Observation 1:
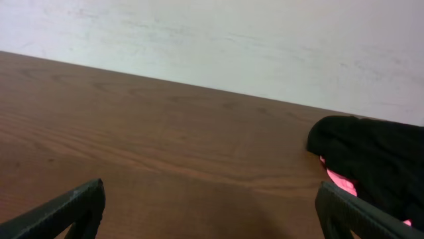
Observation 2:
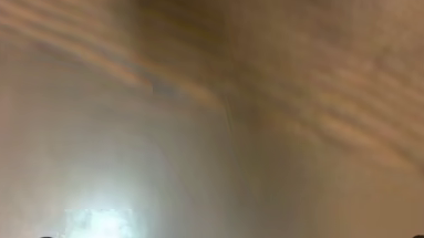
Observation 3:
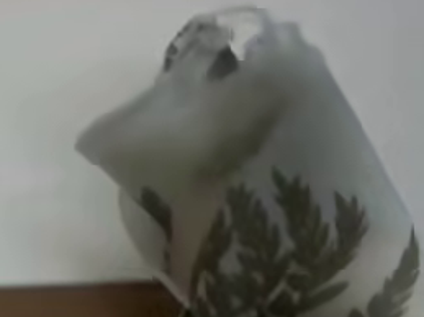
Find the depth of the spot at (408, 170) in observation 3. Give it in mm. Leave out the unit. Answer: 459
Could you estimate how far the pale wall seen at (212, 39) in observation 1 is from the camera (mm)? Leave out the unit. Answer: 555
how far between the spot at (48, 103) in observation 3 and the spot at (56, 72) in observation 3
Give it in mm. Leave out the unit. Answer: 30
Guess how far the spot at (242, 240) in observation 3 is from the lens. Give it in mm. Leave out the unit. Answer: 96
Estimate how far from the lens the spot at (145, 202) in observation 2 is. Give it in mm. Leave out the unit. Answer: 253
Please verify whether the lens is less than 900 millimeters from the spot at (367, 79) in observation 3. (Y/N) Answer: Y
